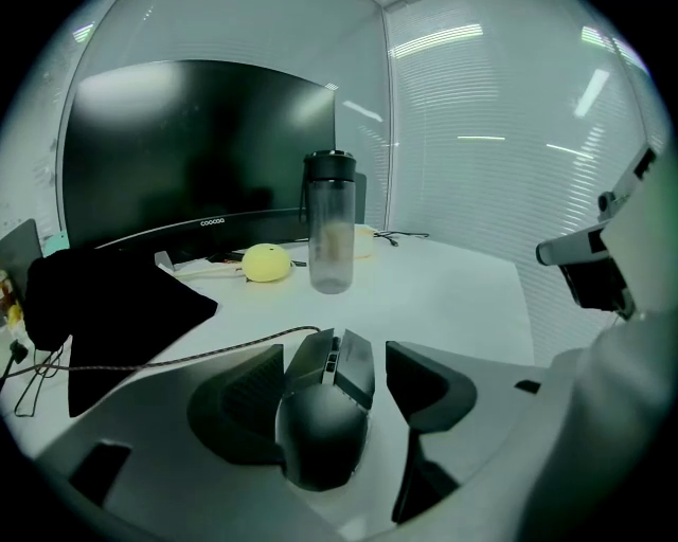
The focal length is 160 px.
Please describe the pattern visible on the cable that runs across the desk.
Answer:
The cable has a braided pattern that mixes dark and reddish tones.
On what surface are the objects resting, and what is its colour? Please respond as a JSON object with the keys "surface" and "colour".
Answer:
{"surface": "desk", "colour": "white"}
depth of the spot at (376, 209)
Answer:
754 millimeters
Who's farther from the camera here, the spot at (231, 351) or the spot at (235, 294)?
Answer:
The spot at (235, 294)
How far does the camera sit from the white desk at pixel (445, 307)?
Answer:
211 millimeters
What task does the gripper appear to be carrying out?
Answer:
The gripper appears to be grasping or releasing a computer mouse.
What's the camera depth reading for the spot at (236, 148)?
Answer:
231 millimeters
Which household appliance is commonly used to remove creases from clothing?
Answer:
An iron
